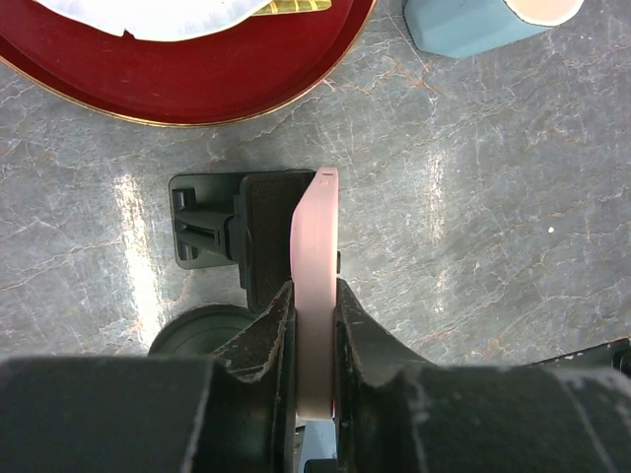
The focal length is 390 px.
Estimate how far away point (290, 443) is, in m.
0.095
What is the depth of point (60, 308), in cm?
27.2
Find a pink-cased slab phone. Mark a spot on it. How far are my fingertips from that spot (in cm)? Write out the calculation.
Where the fingertips would meet: pixel (316, 286), depth ≈ 14.9 cm
Pink-cased slab phone: pixel (314, 222), depth ≈ 10.8 cm
Ahead = object depth - fingertip depth = 10.8 - 14.9 = -4.1 cm
Right of the fingertips ≈ 0.0 cm
Down from the fingertips ≈ -2.3 cm
Total distance = √(ahead² + right² + down²) = √((-4.1)² + 0.0² + (-2.3)²) = 4.7 cm
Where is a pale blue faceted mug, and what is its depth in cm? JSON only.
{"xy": [455, 29], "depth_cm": 26.7}
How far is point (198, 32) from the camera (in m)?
0.217
